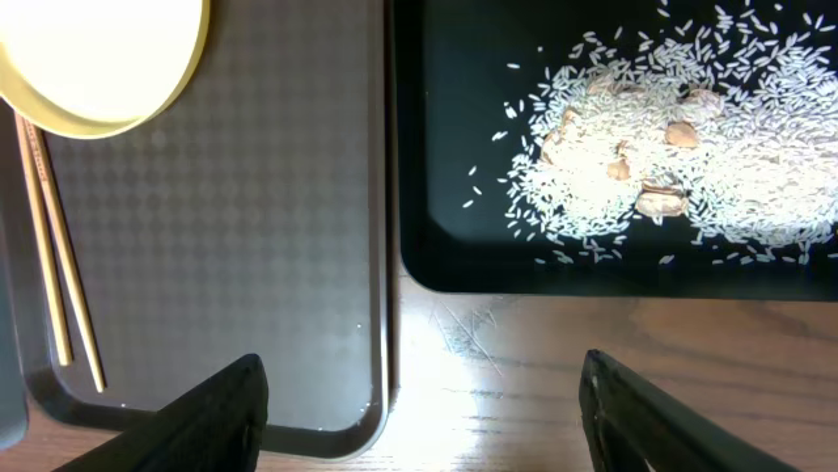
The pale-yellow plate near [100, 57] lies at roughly 0.292 m from the camera.
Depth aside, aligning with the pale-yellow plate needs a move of 0.221 m to the left and 0.062 m up.
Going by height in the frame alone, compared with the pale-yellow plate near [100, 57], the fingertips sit lower.
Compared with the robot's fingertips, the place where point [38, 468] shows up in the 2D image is lower.
